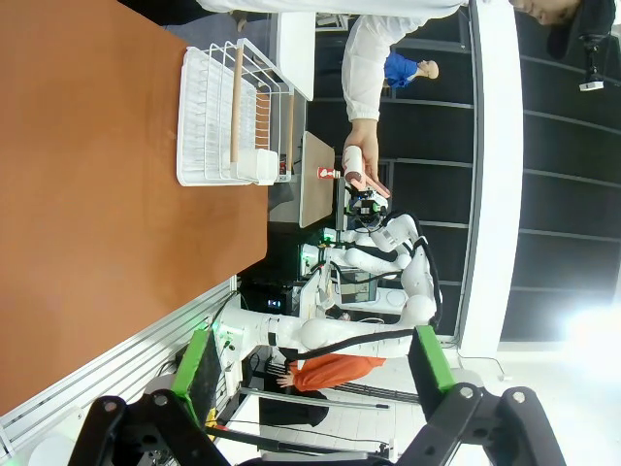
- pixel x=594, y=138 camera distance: 326.9 centimeters
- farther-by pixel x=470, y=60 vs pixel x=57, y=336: 315.4 centimeters
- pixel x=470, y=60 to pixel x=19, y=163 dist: 442.4 centimeters
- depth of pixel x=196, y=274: 78.7 centimeters
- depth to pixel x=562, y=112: 331.2 centimeters
